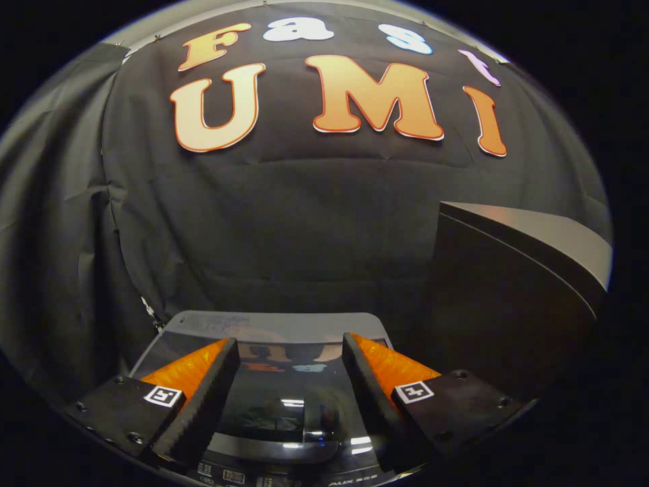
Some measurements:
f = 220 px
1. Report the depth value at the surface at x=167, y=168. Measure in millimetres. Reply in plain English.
The surface at x=167, y=168 is at a depth of 508 millimetres.
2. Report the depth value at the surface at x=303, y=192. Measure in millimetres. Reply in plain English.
The surface at x=303, y=192 is at a depth of 551 millimetres.
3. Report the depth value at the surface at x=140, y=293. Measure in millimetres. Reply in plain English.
The surface at x=140, y=293 is at a depth of 545 millimetres.
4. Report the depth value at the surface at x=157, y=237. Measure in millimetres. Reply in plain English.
The surface at x=157, y=237 is at a depth of 579 millimetres.
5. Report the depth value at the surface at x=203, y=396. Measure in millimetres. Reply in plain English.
The surface at x=203, y=396 is at a depth of 61 millimetres.
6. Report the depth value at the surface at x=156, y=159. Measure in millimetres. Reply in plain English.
The surface at x=156, y=159 is at a depth of 490 millimetres.
